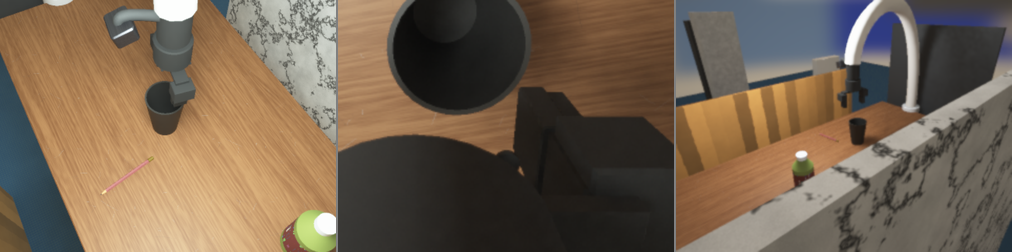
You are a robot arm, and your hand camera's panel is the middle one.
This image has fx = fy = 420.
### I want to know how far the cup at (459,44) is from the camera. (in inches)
11.6 inches

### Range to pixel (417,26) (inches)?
11.5 inches

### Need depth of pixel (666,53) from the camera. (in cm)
34.7 centimeters

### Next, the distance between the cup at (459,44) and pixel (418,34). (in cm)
3.0 centimeters

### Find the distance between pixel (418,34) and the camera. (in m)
0.287 meters

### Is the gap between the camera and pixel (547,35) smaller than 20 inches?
yes

